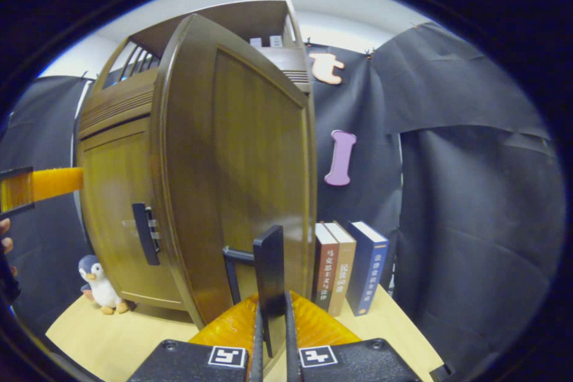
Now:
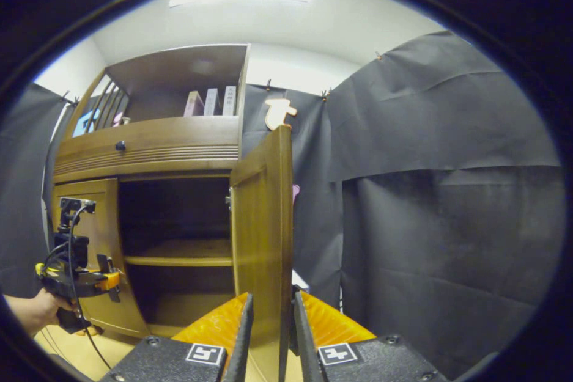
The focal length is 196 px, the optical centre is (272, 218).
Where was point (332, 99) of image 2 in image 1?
[378, 57]
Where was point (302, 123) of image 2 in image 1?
[351, 77]
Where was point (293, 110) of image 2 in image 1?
[340, 64]
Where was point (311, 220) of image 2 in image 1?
[370, 174]
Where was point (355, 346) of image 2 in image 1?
on the gripper
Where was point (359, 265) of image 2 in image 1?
[421, 226]
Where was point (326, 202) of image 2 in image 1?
[385, 157]
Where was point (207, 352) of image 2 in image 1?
on the gripper
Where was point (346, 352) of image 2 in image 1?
on the gripper
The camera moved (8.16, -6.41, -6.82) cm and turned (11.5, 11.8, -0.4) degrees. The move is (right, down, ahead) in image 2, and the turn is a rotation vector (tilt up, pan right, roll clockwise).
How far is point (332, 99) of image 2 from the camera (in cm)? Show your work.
Match in image 1: (378, 57)
Lens distortion: too large to triangulate
Depth ≈ 96.9 cm
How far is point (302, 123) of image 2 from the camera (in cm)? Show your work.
Match in image 1: (351, 77)
Lens distortion: too large to triangulate
Depth ≈ 102.0 cm
